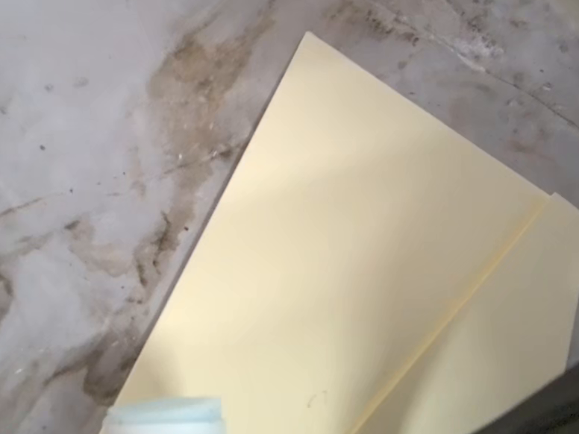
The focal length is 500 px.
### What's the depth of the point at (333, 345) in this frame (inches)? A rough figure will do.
5 inches

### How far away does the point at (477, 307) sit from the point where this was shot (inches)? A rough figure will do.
6 inches

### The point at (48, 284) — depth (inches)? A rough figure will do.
4 inches

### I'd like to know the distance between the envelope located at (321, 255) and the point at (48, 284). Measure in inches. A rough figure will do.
3 inches

